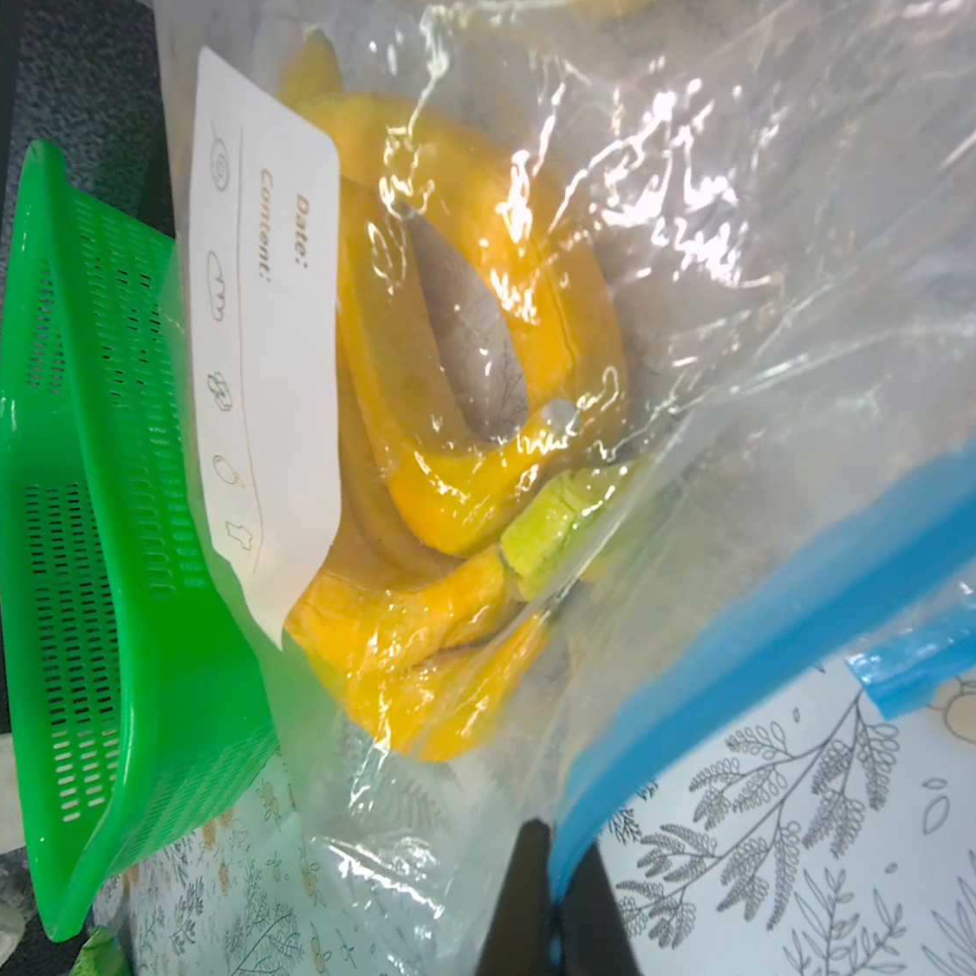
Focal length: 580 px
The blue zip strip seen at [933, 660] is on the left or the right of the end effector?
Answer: Right
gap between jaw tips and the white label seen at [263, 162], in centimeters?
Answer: 15.6 centimeters
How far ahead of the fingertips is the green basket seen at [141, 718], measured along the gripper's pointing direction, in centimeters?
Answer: 9.0 centimeters
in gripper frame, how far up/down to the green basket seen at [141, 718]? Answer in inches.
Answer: 2.4 inches down
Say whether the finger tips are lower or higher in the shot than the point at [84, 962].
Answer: Higher
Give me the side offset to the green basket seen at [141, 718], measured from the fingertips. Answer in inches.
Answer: 5.6 inches to the left
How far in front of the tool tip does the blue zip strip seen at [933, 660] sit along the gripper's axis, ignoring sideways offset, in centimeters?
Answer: 3.8 centimeters
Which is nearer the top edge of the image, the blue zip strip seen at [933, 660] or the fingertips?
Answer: The blue zip strip seen at [933, 660]
